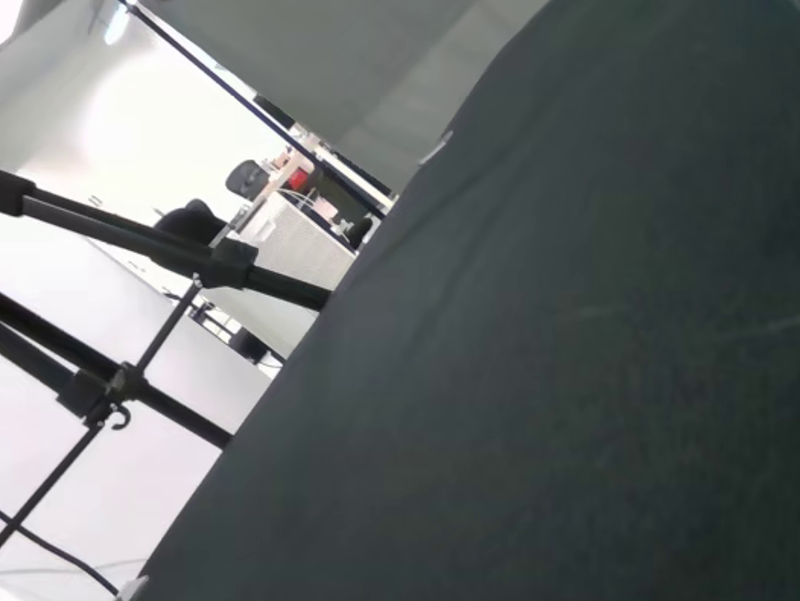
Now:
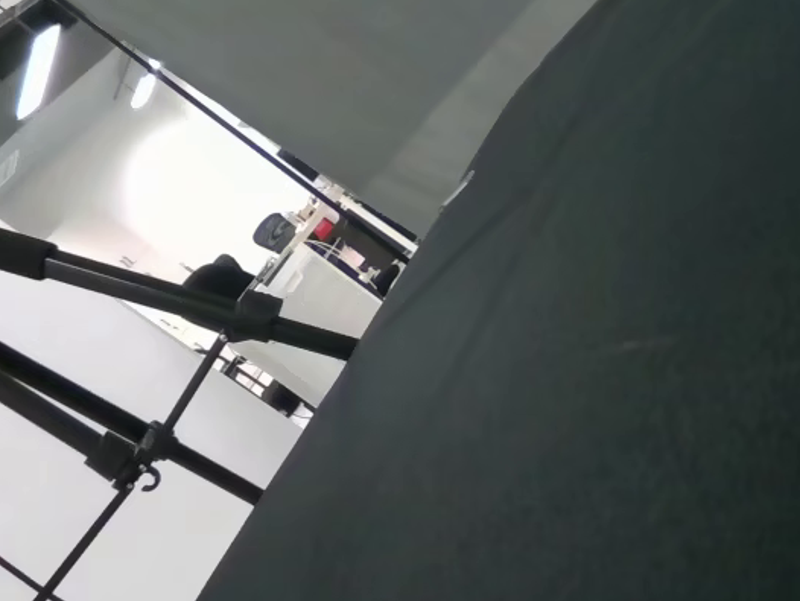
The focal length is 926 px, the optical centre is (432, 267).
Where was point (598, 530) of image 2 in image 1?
[551, 475]
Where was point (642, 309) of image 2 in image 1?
[604, 277]
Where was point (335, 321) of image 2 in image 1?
[308, 272]
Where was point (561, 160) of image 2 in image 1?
[538, 127]
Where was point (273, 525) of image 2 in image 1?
[243, 465]
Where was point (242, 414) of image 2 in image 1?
[210, 360]
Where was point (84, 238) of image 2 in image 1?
[53, 174]
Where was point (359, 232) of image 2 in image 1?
[334, 183]
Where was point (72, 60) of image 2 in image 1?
out of view
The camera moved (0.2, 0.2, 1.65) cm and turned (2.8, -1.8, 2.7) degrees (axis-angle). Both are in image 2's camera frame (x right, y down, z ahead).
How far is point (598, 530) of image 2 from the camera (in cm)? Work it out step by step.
In image 1: (551, 475)
Lens distortion: small
Without the rotation = (551, 475) rotated by (-2.8, 1.8, -2.7) degrees = (593, 518)
Parallax in y = 518 - 530 = -12 px
Pixels from centre = 518 - 267 = 251 px
Depth = (focal length * move down - pixels from centre * move ahead) / parallax = (926 * 0.2 - 251 * 1.65) / (-12) = (185.2 - 414.15) / (-12) = -228.95 / (-12) = 19.1 cm
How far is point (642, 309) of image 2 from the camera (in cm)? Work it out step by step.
In image 1: (604, 277)
Lens distortion: small
Without the rotation = (604, 277) rotated by (-2.8, 1.8, -2.7) degrees = (636, 314)
Parallax in x = 636 - 642 = -6 px, too small to triangulate
Estimated depth ~ 25.7 cm
